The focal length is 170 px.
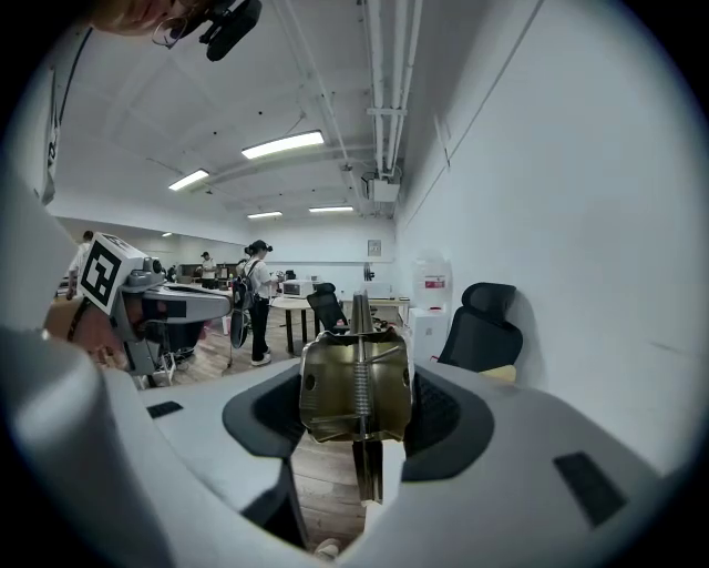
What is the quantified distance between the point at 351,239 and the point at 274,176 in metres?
2.99

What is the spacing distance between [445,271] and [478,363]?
0.90 meters

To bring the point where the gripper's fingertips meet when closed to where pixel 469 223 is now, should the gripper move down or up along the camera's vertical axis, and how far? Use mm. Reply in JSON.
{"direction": "up", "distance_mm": 444}

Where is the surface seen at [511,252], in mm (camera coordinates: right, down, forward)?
(766, -126, 655)

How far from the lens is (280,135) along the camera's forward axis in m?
2.42

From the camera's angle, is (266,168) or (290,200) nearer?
(266,168)

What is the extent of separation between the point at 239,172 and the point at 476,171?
4646mm

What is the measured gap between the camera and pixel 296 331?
3.31 m

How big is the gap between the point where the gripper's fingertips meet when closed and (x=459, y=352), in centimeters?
100.6

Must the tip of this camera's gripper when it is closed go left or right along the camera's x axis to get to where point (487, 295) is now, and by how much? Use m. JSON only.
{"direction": "right", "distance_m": 0.671}

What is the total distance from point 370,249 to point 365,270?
2.698ft

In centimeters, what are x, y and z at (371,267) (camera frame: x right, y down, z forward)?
(49.7, -33.3, 563.7)

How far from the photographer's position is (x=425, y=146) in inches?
68.93

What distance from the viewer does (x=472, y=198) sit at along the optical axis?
3.197 feet

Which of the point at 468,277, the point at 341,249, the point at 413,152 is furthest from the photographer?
the point at 341,249

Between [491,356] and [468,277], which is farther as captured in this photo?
[468,277]

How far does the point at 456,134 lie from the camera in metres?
0.99

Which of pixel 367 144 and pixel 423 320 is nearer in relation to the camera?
pixel 423 320

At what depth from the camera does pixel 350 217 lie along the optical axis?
5476 millimetres

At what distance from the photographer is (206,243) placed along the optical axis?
4.44 meters

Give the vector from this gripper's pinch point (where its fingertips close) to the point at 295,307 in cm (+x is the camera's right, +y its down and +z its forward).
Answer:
(-87.5, 37.7, 218.7)

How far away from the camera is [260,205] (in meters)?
4.93

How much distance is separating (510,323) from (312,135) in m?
2.68

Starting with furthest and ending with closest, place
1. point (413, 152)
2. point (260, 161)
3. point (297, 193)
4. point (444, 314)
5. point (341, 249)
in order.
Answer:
point (341, 249), point (297, 193), point (260, 161), point (413, 152), point (444, 314)

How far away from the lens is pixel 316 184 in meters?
4.07

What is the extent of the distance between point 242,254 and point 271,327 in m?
3.74

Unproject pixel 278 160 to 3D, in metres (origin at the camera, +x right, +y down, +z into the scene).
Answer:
(-1.709, -2.560, 3.026)
